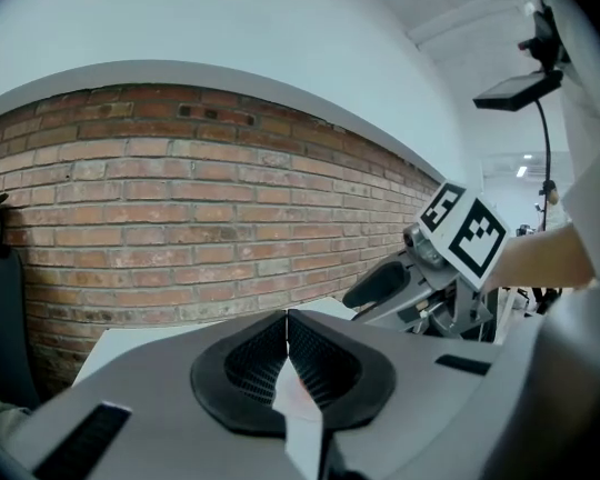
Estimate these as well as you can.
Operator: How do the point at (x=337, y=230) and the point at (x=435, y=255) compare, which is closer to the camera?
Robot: point at (x=435, y=255)
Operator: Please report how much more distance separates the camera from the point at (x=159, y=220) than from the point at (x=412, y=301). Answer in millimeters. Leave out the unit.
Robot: 221
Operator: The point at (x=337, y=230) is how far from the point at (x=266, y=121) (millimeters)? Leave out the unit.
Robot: 477
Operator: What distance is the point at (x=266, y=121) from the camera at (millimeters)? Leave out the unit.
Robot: 460
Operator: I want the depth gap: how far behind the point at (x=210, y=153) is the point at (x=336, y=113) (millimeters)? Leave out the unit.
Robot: 85
